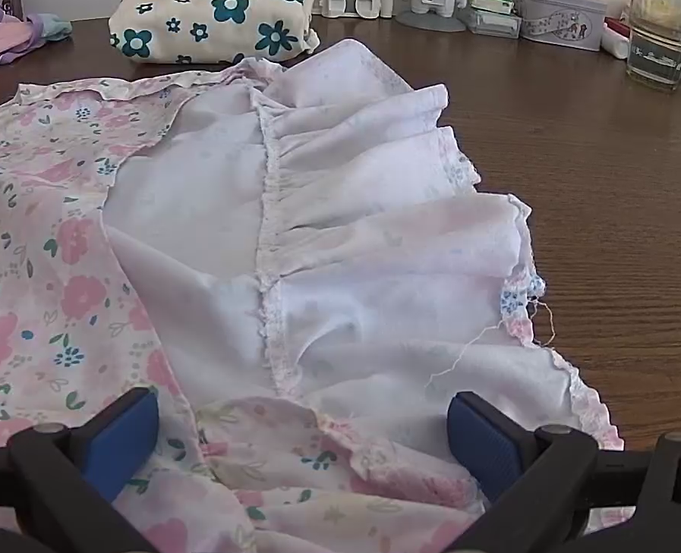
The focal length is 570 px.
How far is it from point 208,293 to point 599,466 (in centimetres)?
12.9

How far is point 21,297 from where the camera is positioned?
19.4 centimetres

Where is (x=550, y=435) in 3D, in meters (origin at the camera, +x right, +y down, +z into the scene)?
(0.038, 0.029, 0.095)

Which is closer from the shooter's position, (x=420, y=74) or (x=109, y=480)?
(x=109, y=480)

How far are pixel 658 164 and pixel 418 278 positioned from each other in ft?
0.866

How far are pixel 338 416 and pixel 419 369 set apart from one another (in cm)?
3.5

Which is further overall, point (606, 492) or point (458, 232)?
point (458, 232)

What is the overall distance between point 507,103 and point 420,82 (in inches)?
2.79

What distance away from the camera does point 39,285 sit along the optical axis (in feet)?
0.641

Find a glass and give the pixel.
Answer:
[663,31]

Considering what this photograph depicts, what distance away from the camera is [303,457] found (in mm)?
135

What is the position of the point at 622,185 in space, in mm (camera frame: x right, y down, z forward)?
(171, -54, 309)

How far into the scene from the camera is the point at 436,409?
150mm

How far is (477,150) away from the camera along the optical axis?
1.080 feet

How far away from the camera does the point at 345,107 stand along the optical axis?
1.006 ft

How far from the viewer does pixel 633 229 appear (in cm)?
27.0

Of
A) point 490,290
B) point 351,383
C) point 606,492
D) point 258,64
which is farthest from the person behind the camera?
point 258,64

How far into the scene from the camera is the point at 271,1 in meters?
0.410
